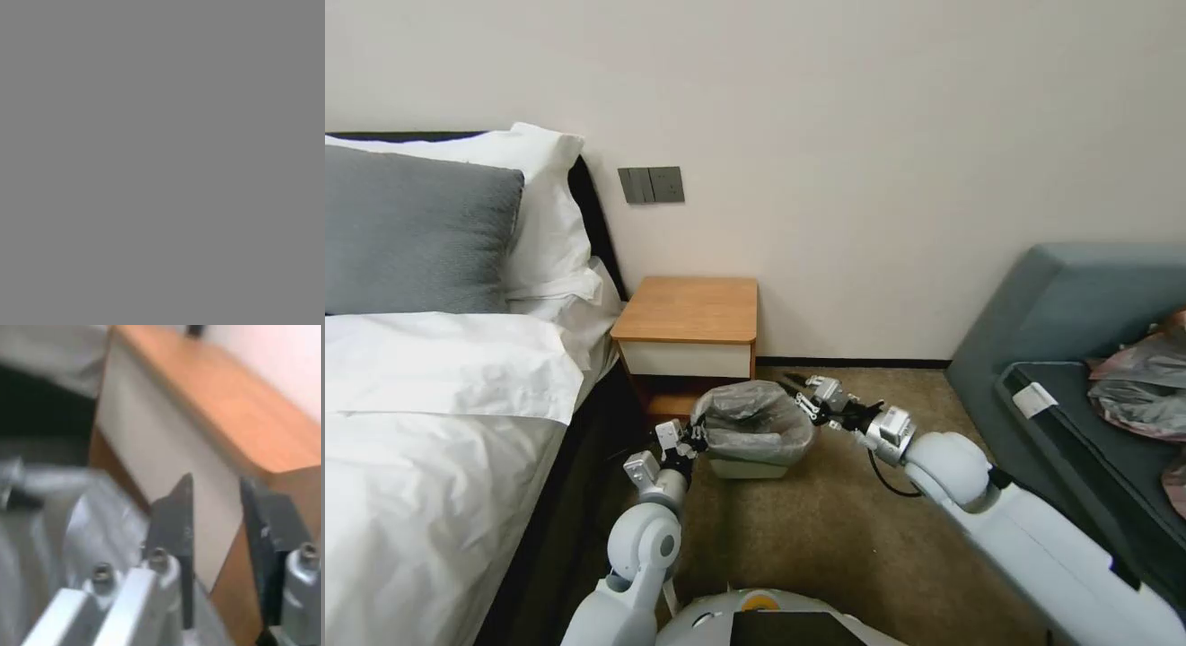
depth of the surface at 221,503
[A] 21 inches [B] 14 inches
B
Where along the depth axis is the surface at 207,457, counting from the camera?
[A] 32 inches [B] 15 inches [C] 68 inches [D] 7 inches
B
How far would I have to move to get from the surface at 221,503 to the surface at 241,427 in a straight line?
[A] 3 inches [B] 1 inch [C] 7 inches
A
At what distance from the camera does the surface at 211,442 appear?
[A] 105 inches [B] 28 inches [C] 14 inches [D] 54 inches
C
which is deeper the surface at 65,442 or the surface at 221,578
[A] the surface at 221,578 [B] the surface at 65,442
B
